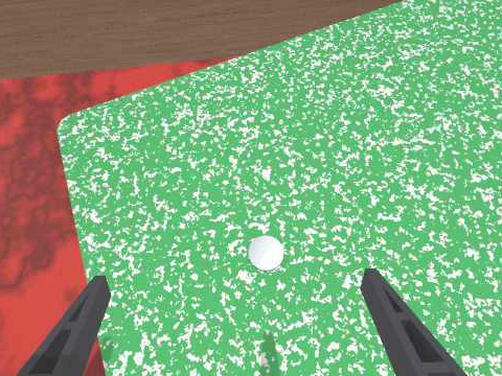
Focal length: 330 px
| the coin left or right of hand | right |
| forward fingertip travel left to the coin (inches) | 3 |
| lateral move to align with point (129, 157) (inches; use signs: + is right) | -3 |
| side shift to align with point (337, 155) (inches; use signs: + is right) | 3 |
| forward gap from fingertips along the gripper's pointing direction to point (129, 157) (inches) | 6 |
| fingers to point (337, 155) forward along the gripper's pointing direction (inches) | 5 |
